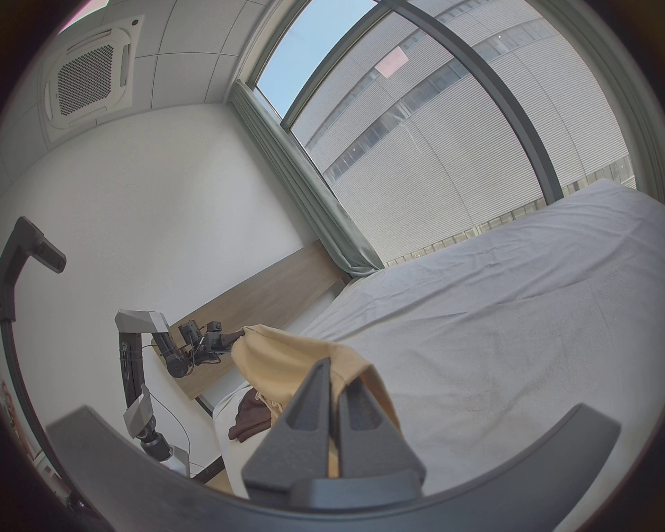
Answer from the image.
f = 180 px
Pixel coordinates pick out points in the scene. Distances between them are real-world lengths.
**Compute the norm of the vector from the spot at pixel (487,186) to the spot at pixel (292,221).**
150.6 centimetres

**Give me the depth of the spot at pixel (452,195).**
99.7 centimetres

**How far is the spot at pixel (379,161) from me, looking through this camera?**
119.0 centimetres

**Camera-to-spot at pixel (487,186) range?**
83.2 centimetres

